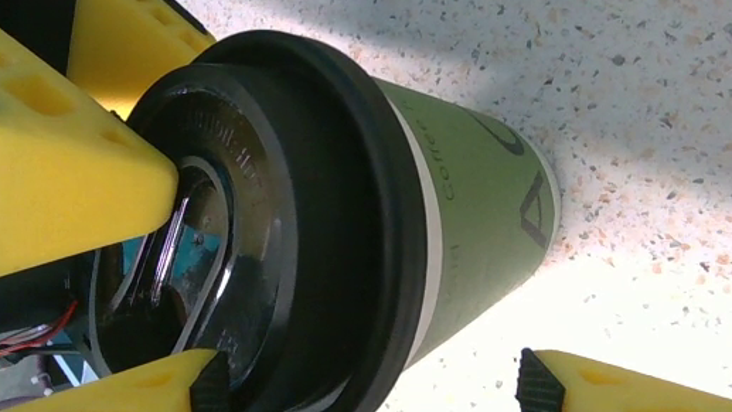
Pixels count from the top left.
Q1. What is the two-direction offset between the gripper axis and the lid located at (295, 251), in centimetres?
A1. 1.2 left, 2.3 up

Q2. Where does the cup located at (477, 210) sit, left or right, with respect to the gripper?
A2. right

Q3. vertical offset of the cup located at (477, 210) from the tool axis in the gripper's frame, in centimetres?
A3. 0.9 up

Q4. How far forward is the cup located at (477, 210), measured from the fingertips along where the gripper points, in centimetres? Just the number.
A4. 4.1

